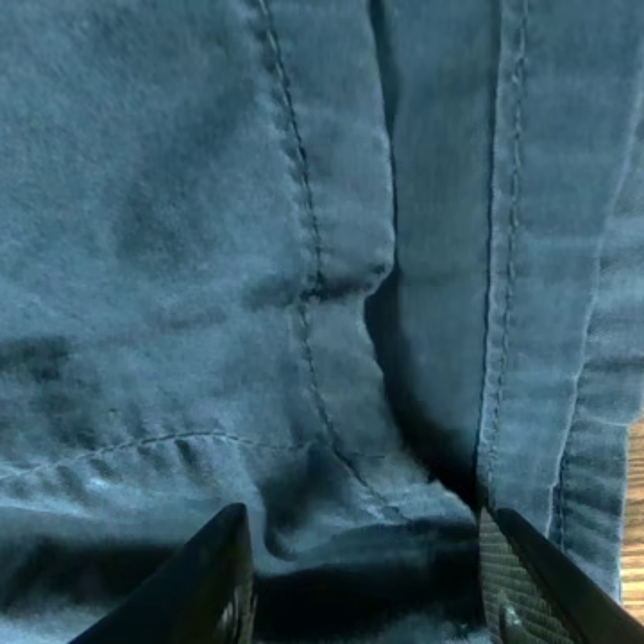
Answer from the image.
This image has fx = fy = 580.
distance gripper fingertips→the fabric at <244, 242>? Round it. 2in
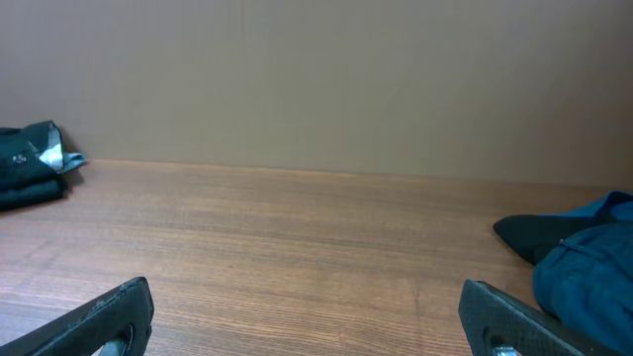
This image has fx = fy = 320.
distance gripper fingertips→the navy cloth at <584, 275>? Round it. 13in
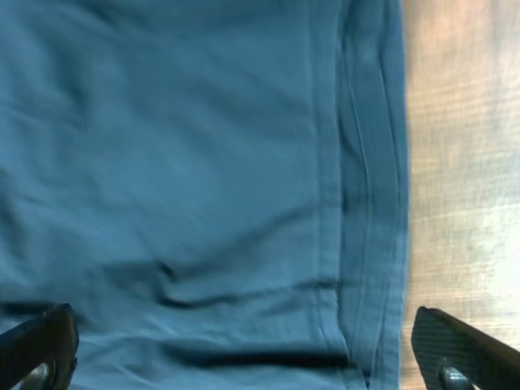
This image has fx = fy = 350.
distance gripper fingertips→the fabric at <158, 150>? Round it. 5in
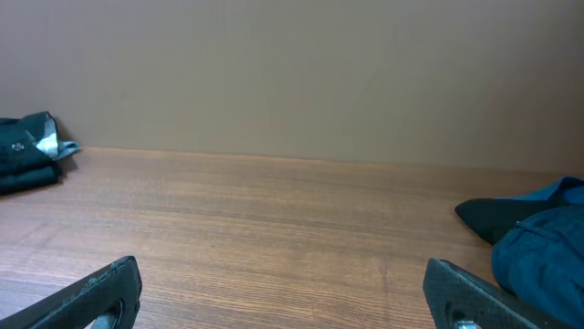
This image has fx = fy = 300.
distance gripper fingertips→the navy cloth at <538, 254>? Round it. 13in
